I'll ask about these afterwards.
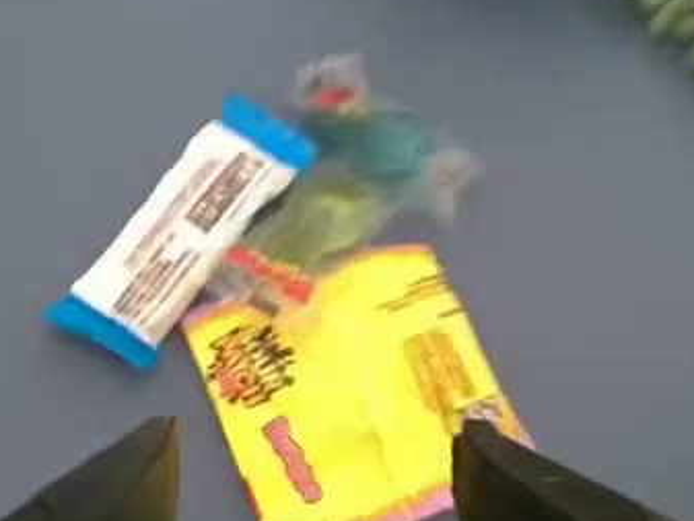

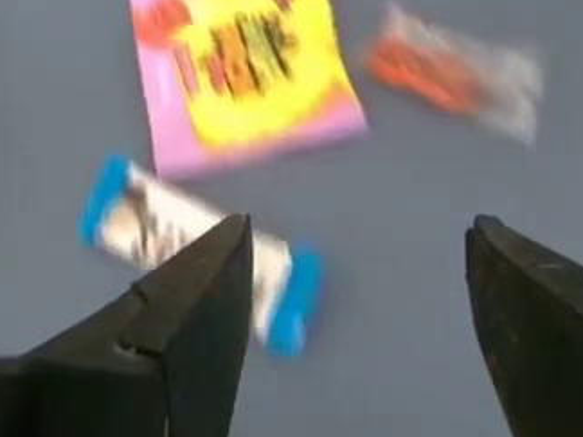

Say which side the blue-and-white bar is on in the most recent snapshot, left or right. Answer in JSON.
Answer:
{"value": "left"}
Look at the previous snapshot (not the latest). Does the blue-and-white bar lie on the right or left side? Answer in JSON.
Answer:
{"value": "left"}
